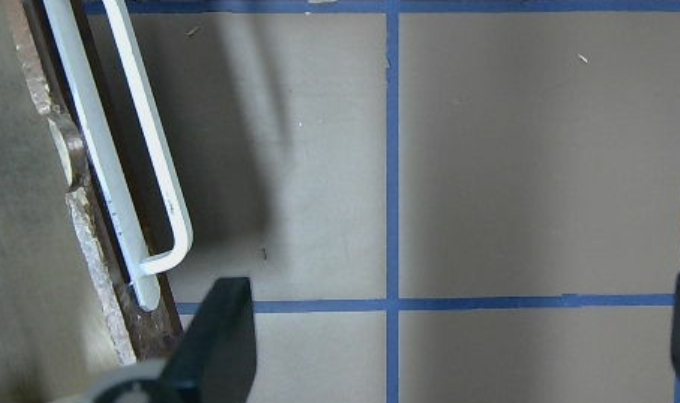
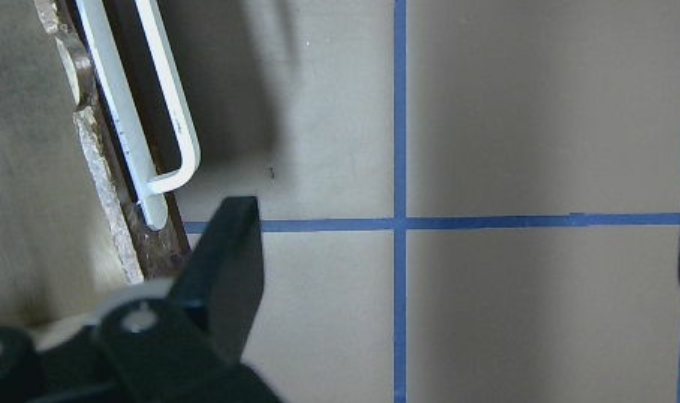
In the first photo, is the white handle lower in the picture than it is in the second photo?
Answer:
Yes
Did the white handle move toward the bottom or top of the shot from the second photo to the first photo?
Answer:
Bottom
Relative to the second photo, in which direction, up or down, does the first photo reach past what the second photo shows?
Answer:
Up
